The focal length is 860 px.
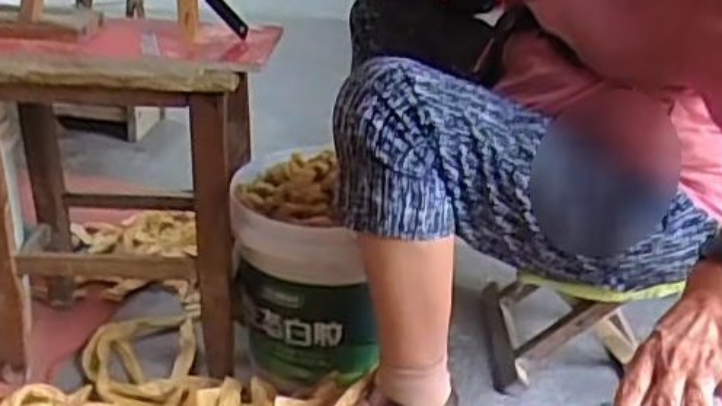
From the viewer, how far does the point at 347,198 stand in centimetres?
88.1

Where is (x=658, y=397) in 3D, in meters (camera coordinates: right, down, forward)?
(0.215, 0.141, 0.622)

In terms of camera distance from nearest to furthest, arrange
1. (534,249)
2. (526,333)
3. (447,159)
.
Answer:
(447,159)
(534,249)
(526,333)

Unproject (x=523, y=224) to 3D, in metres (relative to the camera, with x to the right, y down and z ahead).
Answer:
(0.176, 0.024, 0.934)

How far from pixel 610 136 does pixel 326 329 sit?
16.17 inches

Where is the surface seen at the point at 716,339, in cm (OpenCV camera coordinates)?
(27.0, 10.4, 65.3)

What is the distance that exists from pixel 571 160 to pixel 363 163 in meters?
0.234

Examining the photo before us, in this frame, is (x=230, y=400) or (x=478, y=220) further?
(x=230, y=400)

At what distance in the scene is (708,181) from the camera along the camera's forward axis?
0.940 m

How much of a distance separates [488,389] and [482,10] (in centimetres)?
56.2

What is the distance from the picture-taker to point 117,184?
63.59 inches

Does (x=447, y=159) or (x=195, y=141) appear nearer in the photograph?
(x=447, y=159)

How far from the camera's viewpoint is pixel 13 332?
42.81 inches

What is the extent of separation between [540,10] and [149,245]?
0.778m

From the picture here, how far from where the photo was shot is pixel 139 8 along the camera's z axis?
2.314m

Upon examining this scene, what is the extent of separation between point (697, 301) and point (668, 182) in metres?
0.297

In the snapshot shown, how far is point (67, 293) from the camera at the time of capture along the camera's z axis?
4.242 ft

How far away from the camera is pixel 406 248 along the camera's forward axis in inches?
33.98

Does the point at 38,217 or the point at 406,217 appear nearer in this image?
the point at 406,217

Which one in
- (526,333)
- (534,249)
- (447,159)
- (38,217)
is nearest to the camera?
(447,159)

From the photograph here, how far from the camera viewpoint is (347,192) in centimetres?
87.8

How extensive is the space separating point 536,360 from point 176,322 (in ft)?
1.698

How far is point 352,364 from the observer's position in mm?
1094
